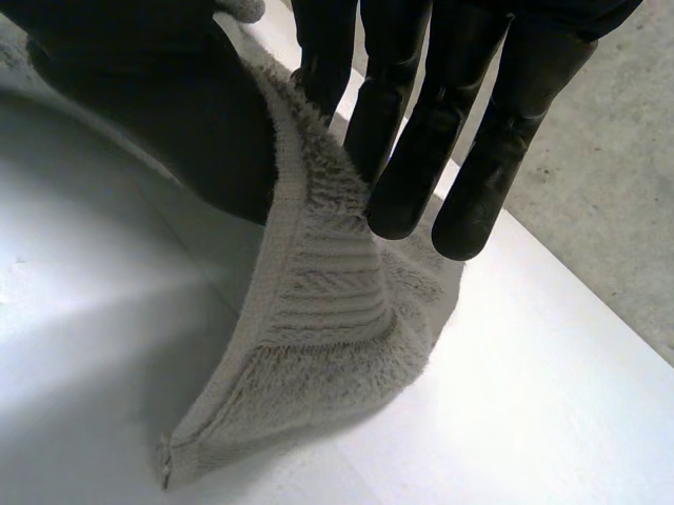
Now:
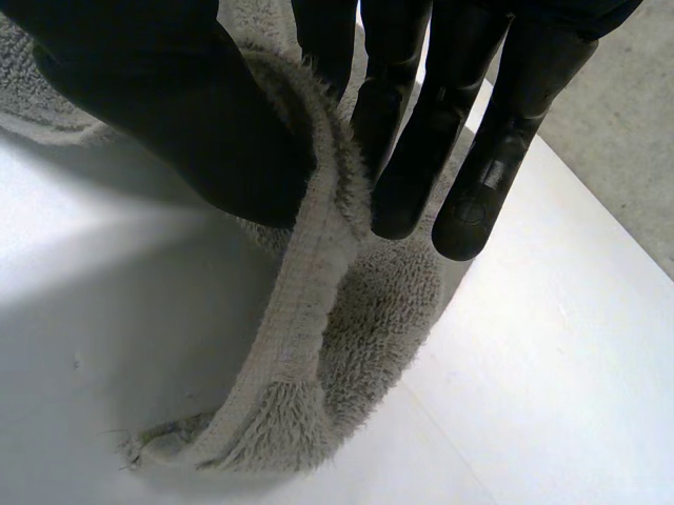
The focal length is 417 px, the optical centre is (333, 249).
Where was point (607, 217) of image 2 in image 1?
[599, 306]
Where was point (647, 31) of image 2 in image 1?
[612, 133]
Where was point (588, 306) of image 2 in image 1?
[599, 416]
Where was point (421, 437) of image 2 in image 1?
out of view
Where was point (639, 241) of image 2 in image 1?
[634, 328]
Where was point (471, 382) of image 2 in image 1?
out of view
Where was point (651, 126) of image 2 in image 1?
[629, 218]
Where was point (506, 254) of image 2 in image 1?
[510, 367]
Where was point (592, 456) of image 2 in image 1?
out of view
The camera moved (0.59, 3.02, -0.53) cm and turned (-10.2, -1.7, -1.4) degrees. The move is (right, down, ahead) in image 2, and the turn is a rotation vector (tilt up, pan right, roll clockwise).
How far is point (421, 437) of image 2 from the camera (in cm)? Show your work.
Match in image 1: out of view, so can't triangulate
Estimated depth ≈ 17.5 cm
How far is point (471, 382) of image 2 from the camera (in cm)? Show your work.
Match in image 1: out of view, so can't triangulate
Estimated depth ≈ 20.7 cm
